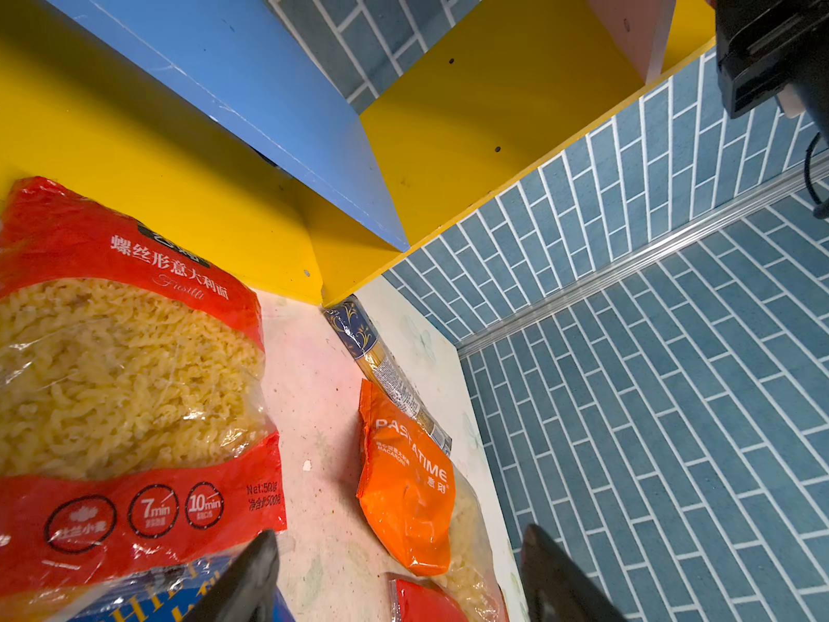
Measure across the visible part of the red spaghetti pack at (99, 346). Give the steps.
Actual size ≈ 19.7 cm
Edge pixels: (99, 205), (99, 583)
Size in the image = 583 − 205 = 378 px
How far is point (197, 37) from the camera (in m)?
0.207
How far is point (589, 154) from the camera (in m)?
0.607
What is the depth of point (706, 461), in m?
0.620
